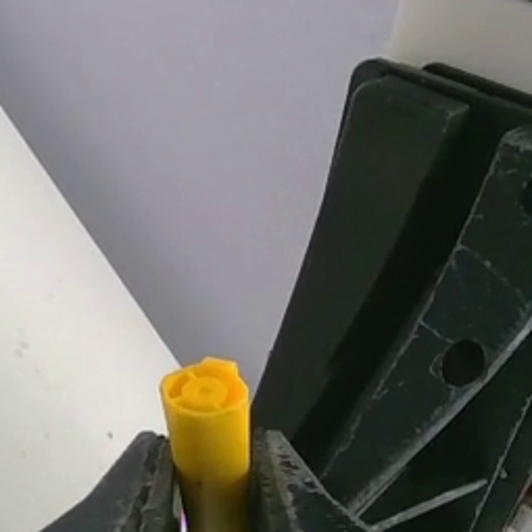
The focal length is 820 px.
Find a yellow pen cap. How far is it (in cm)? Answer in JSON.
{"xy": [207, 399], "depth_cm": 11.3}
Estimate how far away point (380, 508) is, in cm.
17.0
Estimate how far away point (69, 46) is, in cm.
59.1
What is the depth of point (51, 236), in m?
0.530
